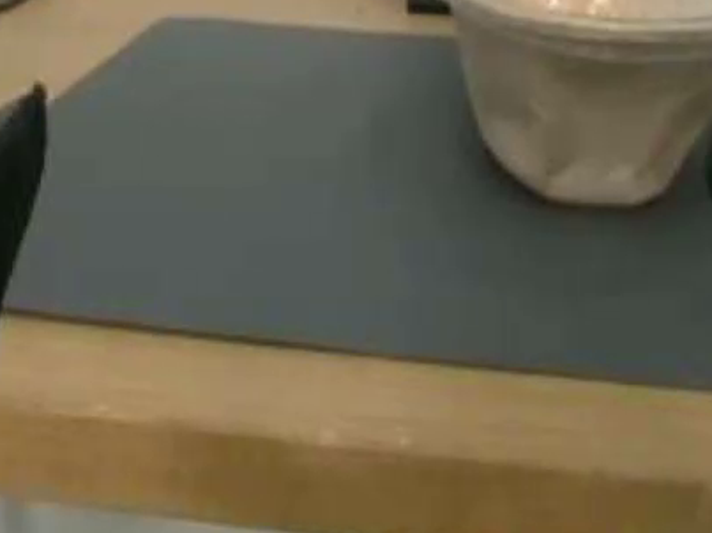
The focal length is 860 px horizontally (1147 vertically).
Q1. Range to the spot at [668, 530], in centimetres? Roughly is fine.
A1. 22

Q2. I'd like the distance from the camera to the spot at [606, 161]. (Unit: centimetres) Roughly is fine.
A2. 33

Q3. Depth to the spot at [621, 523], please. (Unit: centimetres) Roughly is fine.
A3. 22

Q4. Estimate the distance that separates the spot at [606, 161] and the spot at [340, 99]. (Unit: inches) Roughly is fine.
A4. 7

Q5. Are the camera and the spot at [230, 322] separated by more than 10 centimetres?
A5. Yes.

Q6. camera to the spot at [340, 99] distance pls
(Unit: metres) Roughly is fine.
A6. 0.46

